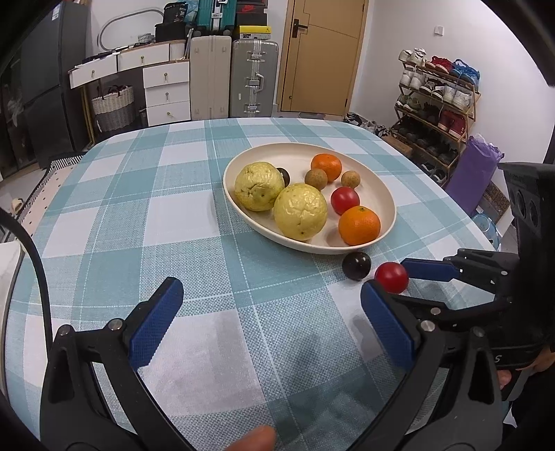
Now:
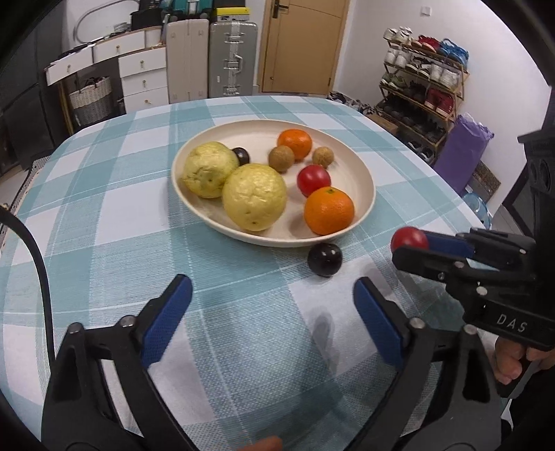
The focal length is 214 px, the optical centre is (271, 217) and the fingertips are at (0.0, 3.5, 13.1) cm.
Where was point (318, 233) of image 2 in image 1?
[351, 244]
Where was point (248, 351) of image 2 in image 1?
[296, 340]
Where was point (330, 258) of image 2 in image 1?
[362, 264]
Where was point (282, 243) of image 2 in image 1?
[326, 250]
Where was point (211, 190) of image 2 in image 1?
[262, 204]
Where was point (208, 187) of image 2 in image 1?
[260, 201]
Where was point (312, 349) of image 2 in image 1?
[348, 340]
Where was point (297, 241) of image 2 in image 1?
[335, 249]
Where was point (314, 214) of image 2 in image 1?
[348, 228]
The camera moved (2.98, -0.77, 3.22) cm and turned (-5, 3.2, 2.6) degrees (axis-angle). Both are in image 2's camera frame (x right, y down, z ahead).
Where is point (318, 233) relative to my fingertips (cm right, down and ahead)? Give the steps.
Same point in image 1: (351, 244)
Lens distortion: too large to triangulate
Depth ≈ 17.7 cm
Right of the camera = (x - centre x) * depth / focal length = (318 - 271) * 17.7 / 214 = 3.9 cm
Down from the camera = (y - centre y) * depth / focal length = (233 - 217) * 17.7 / 214 = 1.3 cm
Offset = (right, down, depth) - fingertips = (3.9, 1.3, 17.7) - (0.0, 3.5, 13.1) = (3.9, -2.2, 4.6) cm
Between the fingers? no
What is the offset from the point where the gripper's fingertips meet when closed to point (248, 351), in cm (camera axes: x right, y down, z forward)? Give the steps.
Same point in image 1: (296, 340)
Lens distortion: too large to triangulate
Depth ≈ 12.1 cm
Right of the camera ≈ -1.5 cm
Down from the camera ≈ 8.9 cm
Offset = (right, down, depth) - fingertips = (-1.5, 8.9, 12.1) - (0.0, 3.5, 13.1) = (-1.5, 5.4, -1.0) cm
Between the fingers? no
